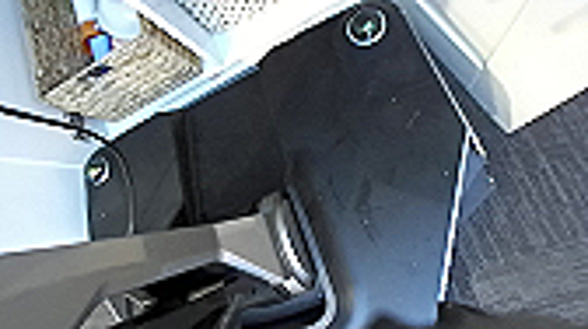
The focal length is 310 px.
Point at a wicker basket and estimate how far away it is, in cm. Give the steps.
Location: (99, 89)
Edges: (33, 48), (183, 83)
Size in the image = sqrt((183 - 33)^2 + (83 - 48)^2) = 154 px
True size: about 34.8 cm
Depth = focal length * true size / size in the image = 310 * 34.8 / 154 = 70.1 cm
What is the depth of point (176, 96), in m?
0.783
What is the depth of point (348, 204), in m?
0.402
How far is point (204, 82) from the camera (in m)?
0.763
